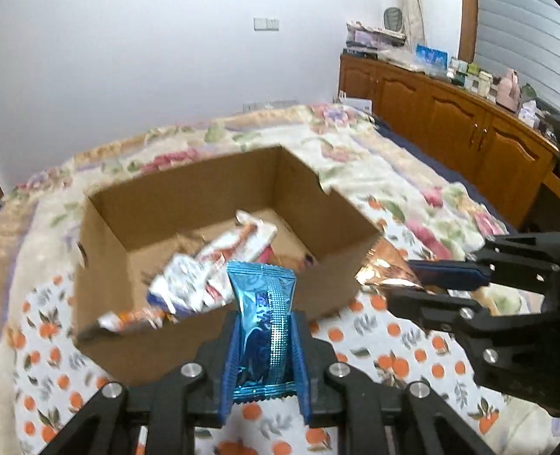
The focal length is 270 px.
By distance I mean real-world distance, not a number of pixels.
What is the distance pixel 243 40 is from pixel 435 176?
1.409 meters

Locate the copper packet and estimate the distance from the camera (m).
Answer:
[383, 268], 0.143 m

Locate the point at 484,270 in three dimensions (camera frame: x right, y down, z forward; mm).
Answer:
(124, 22, 123)

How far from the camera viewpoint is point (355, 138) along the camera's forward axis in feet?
2.821

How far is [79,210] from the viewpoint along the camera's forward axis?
52.8 cm

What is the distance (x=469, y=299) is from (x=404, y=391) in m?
0.075

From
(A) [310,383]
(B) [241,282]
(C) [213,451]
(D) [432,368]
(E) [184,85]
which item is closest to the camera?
(A) [310,383]

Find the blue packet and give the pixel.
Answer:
[263, 311]

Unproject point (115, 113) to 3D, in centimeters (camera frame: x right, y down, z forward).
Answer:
(-99.4, -73.3, 129.6)

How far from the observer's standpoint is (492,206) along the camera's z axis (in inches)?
24.43

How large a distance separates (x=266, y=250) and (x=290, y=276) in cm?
25.0

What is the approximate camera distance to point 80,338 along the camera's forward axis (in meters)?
0.148

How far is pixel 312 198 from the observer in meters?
0.368

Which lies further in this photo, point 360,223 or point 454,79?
point 454,79

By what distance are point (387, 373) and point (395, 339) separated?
50 millimetres

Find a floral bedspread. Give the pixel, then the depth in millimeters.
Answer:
(357, 156), 750 millimeters

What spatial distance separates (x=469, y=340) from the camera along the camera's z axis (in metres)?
0.090

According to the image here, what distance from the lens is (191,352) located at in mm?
222

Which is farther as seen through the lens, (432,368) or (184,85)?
(184,85)

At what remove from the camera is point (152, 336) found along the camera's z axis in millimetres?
175
